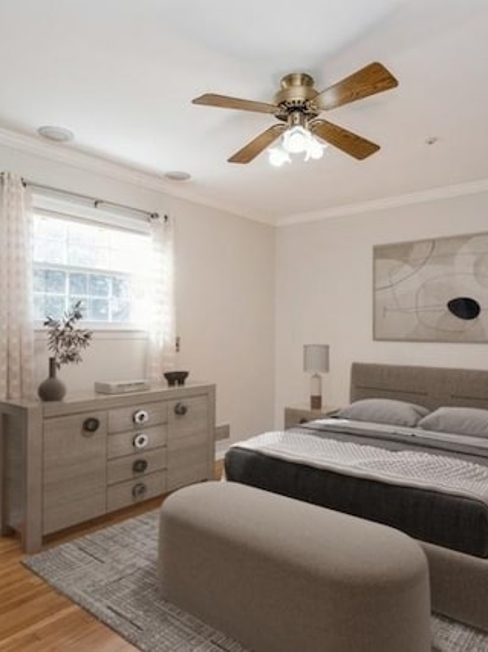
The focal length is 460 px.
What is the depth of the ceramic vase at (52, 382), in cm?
288.1
